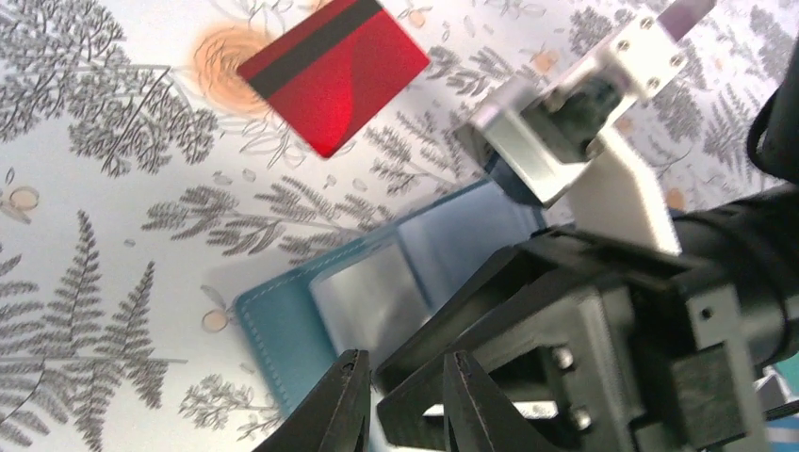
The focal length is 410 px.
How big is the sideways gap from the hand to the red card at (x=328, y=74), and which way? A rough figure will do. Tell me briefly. Looks like 0.04 metres left.
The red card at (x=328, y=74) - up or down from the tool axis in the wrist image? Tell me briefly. Up, in its own frame.
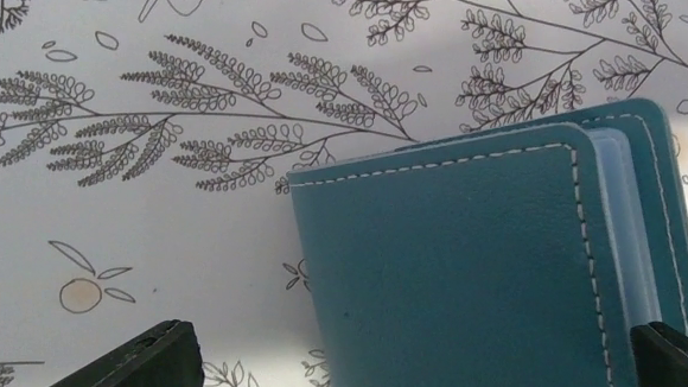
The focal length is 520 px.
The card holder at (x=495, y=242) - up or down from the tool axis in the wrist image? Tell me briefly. Up, in its own frame.
